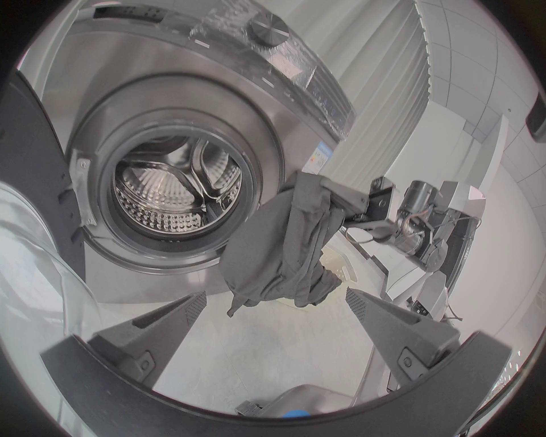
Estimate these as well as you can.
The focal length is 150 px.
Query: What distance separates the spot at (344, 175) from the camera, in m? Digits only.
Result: 1.336
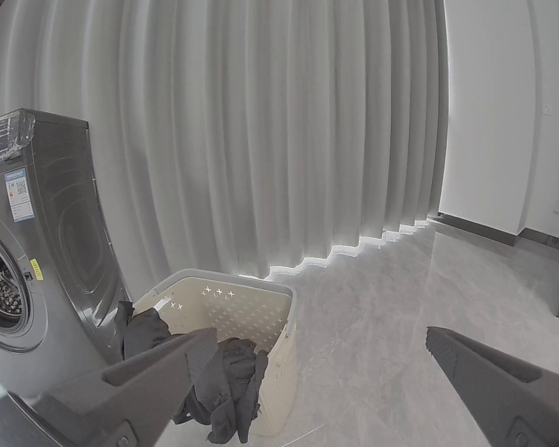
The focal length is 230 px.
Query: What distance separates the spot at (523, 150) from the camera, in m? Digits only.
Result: 0.957
